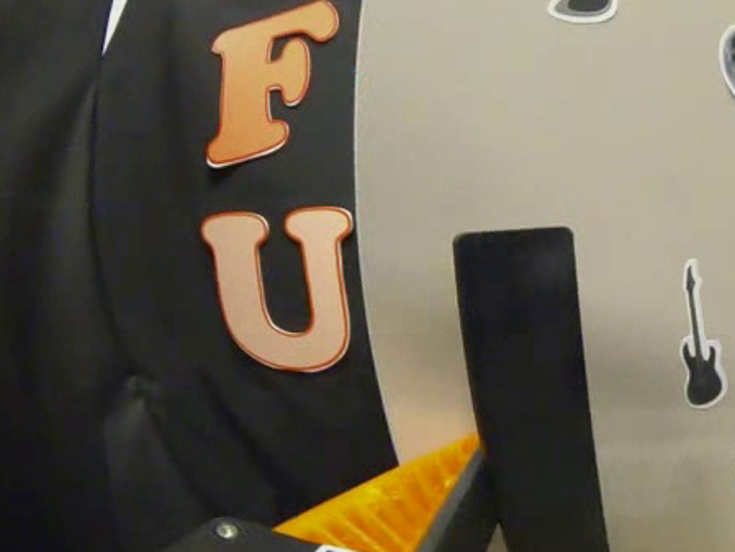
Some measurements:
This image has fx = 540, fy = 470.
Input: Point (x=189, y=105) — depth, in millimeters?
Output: Maybe 991mm.
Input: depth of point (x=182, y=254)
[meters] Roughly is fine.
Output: Around 0.99m.
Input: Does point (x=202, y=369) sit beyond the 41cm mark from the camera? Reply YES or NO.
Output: YES.
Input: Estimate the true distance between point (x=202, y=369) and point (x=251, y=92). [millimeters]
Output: approx 569mm
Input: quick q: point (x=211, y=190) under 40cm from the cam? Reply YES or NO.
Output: NO.
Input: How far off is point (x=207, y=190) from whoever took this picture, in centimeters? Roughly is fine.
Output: It's about 97cm away.
